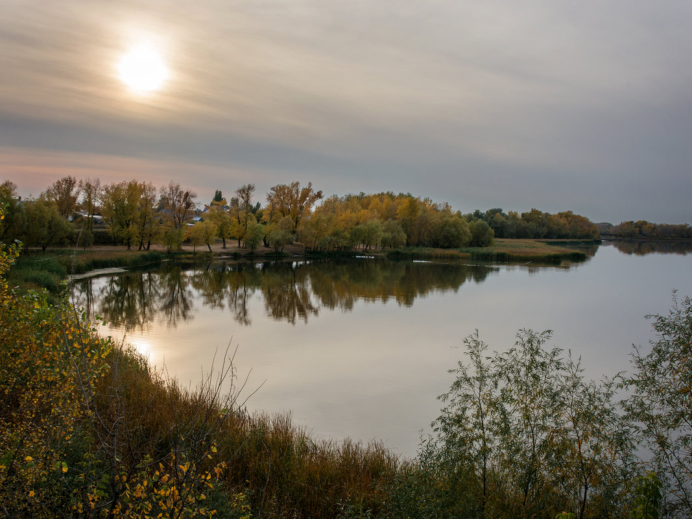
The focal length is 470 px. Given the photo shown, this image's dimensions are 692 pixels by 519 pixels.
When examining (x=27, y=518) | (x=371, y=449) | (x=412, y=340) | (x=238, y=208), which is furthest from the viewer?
(x=238, y=208)

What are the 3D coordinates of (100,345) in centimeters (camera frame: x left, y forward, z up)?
(275, 520, -96)

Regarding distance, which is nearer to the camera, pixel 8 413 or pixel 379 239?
pixel 8 413

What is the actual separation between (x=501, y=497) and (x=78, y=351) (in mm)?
5196

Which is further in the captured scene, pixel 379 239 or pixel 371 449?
pixel 379 239

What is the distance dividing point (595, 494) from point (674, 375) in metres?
1.92

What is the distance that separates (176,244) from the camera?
51.1 meters

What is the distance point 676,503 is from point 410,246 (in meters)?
68.1

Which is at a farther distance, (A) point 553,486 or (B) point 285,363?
(B) point 285,363

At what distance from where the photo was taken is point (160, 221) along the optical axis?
5854cm

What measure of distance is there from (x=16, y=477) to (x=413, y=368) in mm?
12707

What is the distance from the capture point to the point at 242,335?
18.9 metres

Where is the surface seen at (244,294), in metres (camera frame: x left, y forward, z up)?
(6.44, 29.68, -2.21)

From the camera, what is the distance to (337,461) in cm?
780

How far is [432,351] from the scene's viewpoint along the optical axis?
1721 cm

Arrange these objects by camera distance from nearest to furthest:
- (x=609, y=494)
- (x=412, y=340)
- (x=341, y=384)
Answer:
(x=609, y=494)
(x=341, y=384)
(x=412, y=340)

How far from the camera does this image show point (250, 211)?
225 ft

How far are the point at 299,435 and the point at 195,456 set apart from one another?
6037 mm

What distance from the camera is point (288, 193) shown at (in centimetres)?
6645

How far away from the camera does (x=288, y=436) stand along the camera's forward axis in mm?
8353

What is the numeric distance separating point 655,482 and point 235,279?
33651mm

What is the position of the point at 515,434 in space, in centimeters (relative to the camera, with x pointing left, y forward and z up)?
(-224, 616, -230)

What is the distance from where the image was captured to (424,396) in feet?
41.7
